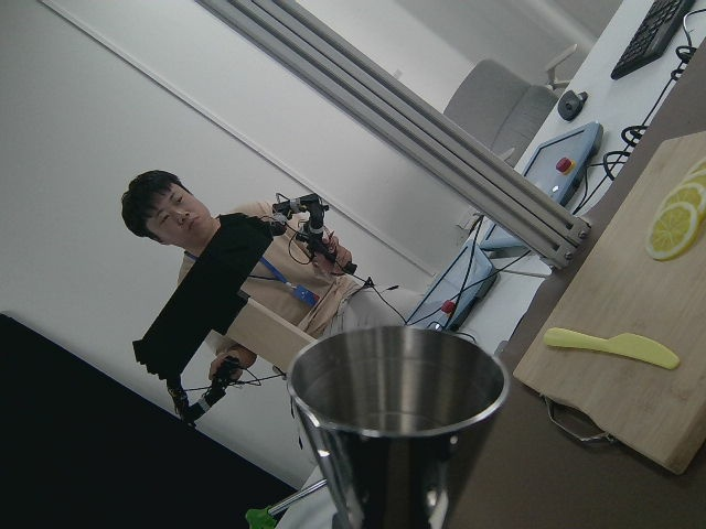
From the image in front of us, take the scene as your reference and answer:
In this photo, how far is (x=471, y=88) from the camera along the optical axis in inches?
87.48

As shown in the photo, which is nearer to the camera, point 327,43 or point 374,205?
point 327,43

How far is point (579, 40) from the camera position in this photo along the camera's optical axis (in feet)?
7.85

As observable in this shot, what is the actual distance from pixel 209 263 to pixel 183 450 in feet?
4.93

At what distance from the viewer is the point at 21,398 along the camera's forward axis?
2229 millimetres

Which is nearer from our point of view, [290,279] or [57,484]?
[290,279]

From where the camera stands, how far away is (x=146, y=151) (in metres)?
2.42

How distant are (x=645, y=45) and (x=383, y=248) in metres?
1.68

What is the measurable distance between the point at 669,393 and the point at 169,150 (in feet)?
7.93

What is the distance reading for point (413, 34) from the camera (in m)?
2.63

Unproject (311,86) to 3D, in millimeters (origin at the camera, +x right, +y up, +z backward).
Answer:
(-49, 213, -603)

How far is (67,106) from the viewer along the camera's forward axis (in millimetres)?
2346

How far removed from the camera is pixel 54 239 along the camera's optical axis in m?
2.36

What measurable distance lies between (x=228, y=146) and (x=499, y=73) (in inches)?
50.74

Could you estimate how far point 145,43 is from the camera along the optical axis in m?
2.39

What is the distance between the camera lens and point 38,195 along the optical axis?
2.34 metres

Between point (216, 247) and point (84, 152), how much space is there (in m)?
1.57

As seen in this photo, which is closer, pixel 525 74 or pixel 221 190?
pixel 221 190

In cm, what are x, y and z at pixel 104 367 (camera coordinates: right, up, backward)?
(-116.8, -47.0, -240.1)

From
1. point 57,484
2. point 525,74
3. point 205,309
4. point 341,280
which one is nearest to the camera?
point 205,309

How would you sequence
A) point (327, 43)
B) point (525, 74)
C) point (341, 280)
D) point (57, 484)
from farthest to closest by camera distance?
1. point (525, 74)
2. point (57, 484)
3. point (341, 280)
4. point (327, 43)

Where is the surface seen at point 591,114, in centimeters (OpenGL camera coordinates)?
(53.4, 34.5, -115.0)

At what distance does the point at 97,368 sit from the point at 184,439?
20.36 inches
